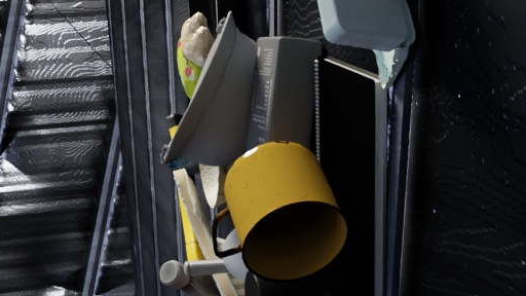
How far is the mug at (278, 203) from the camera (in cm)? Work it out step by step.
Edge pixels: (262, 144), (306, 277)
True size ≈ 13.1 cm
Apparent size = sqrt((306 - 262)^2 + (277 - 144)^2) = 140 px
Focal length ≈ 940 px
Distance = focal length * true size / apparent size = 940 * 13.1 / 140 = 88.0 cm
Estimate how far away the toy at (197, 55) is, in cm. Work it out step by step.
Edge pixels: (199, 12), (189, 99)
True size ≈ 11.5 cm
Apparent size = sqrt((199 - 189)^2 + (99 - 12)^2) = 88 px
Distance = focal length * true size / apparent size = 940 * 11.5 / 88 = 122.8 cm
